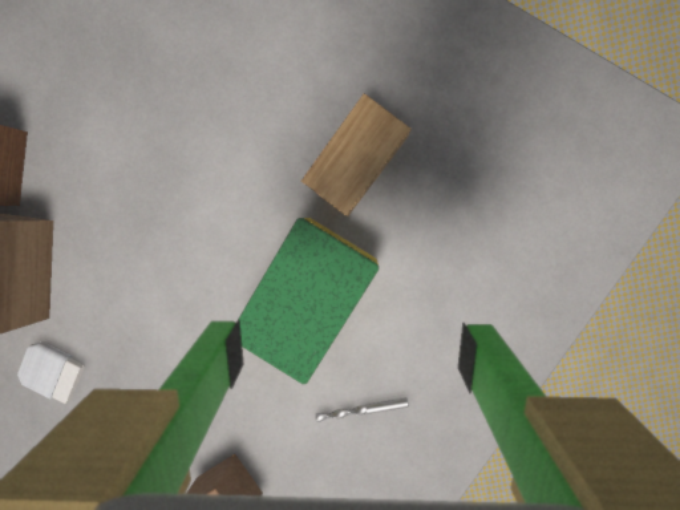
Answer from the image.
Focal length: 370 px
From the viewpoint of this photo, the plug at (49, 372) is 0.265 metres away.
The spot at (599, 338) sits deeper in the scene than the spot at (399, 485), by 0.688 metres.
Along the camera's viewing axis, the sponge at (306, 299) is 0.218 metres out.
The vector from the plug at (49, 372) to the block at (356, 154) has a length of 0.267 metres.
The scene depth at the block at (356, 154) is 0.217 metres.
The range from the camera to the spot at (577, 173) is 0.233 metres.
